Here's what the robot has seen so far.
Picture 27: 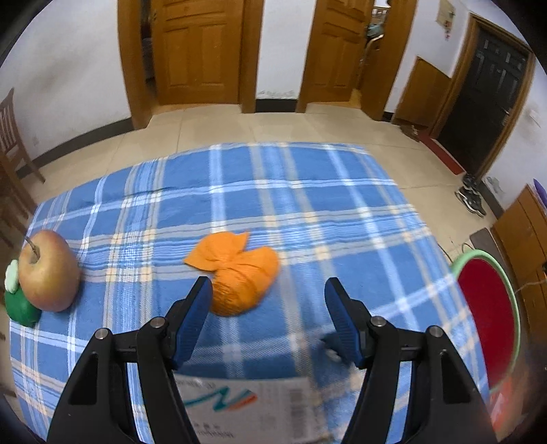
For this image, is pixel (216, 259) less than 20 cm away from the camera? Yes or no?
yes
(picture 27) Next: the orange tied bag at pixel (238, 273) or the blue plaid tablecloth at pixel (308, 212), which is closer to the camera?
That's the orange tied bag.
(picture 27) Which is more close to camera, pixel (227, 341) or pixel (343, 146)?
Pretty sure it's pixel (227, 341).
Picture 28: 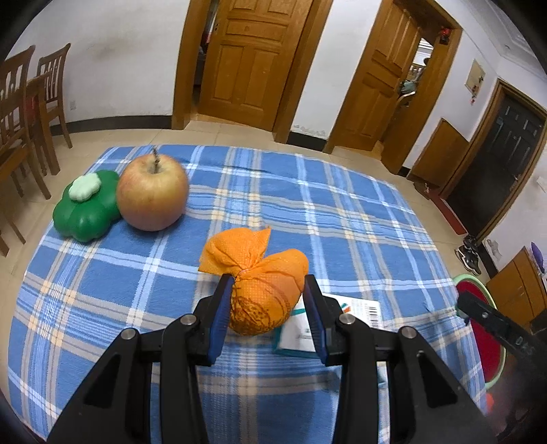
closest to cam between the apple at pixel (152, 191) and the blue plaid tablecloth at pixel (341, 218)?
The nearer one is the apple.
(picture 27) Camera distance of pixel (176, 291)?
Looks like 14.3 cm.
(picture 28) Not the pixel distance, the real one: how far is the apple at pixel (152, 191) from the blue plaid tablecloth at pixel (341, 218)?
Close to 21.2 cm.
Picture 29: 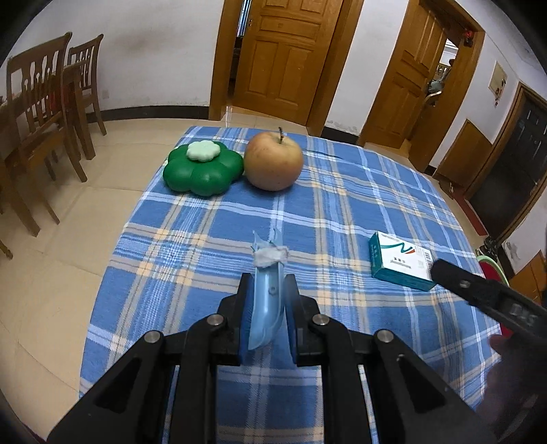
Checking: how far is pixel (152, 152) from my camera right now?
Close to 120.3 cm.
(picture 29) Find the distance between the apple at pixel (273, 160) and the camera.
Looks like 20.3 cm.
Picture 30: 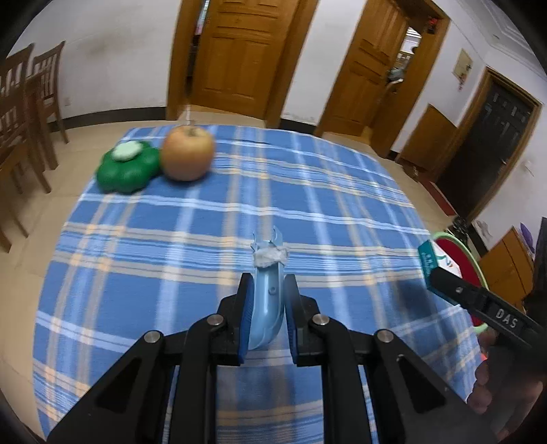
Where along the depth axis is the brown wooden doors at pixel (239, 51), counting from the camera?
136.4 cm or so.
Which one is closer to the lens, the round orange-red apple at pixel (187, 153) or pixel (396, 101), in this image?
The round orange-red apple at pixel (187, 153) is the nearer one.
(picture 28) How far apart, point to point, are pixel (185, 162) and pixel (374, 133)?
247.4 cm or so.
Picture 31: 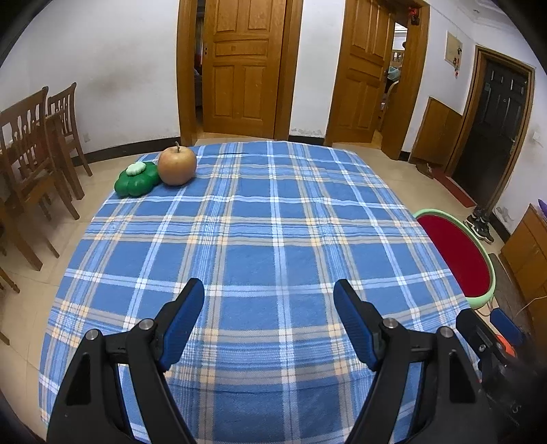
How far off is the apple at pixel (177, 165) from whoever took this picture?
Roughly 29.4 cm.
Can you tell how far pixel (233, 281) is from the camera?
I'd estimate 20.6 cm.
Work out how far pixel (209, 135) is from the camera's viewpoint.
Around 200.2 cm.
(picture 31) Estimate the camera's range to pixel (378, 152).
About 212.7 cm.
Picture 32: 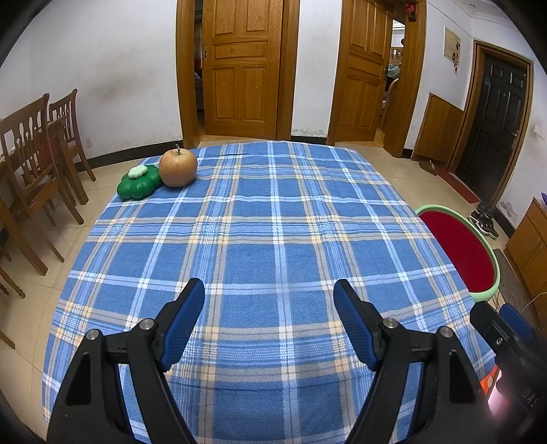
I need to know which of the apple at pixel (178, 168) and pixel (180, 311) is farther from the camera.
The more distant is the apple at pixel (178, 168).
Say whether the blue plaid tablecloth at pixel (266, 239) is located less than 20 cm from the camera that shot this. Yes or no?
no
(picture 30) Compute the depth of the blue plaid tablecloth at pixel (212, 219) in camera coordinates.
The depth is 20.9 cm.
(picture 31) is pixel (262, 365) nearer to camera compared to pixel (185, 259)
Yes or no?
yes
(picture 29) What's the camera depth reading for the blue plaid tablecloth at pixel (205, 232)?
Looks like 18.6 cm.
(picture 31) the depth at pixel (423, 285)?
It's 21.2 cm away.
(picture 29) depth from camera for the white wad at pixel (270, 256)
Maybe 12.3 cm.
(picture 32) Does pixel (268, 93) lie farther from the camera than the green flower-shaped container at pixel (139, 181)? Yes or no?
yes
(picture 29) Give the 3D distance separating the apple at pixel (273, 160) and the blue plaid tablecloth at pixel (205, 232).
Best guess: 9.6 cm.
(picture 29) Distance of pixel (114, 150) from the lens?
Roughly 115.8 cm from the viewpoint.
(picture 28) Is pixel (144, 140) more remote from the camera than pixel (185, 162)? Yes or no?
yes
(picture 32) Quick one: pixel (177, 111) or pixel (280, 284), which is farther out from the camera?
My answer is pixel (177, 111).
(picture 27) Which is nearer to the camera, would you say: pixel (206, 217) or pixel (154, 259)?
Pixel (154, 259), by the look of it.
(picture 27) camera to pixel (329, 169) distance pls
It's roughly 24.5 cm from the lens.
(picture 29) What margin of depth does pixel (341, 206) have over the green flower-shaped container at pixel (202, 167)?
By about 4.2 cm.
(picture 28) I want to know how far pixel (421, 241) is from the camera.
Pixel (421, 241) sits about 27.5 cm away.
